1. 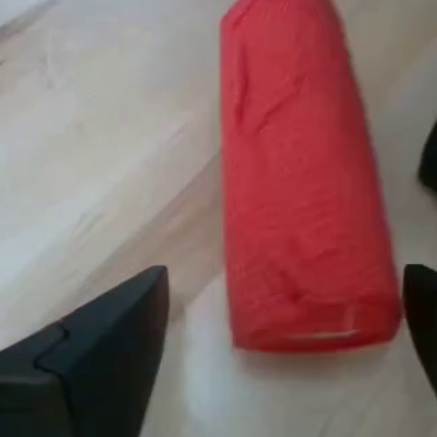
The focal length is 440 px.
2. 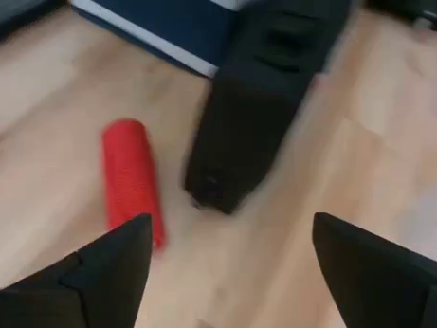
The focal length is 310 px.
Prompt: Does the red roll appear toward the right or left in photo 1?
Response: Right

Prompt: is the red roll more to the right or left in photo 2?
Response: Left

